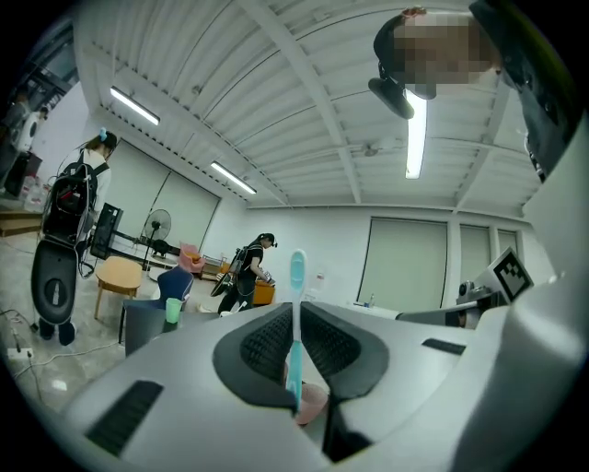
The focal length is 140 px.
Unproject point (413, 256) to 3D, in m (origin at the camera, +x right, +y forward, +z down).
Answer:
(2.259, 2.148, 0.397)

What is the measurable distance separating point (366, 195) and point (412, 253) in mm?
1454

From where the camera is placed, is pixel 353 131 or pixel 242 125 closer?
pixel 353 131

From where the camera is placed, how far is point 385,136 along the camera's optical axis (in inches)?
53.52

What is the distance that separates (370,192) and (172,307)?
3.148m

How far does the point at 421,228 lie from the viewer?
2.196 metres

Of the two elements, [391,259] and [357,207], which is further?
[357,207]

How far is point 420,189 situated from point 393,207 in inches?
28.13

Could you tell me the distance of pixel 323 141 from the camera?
176.7 cm

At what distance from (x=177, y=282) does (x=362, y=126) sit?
8.520ft

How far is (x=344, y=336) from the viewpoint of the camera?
66mm

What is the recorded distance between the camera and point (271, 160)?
2.466 meters

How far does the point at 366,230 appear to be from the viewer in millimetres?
2749

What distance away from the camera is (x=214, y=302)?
2.369m

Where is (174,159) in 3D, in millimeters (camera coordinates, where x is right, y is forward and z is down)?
(-3164, 2734, -2031)

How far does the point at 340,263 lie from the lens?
9.184ft
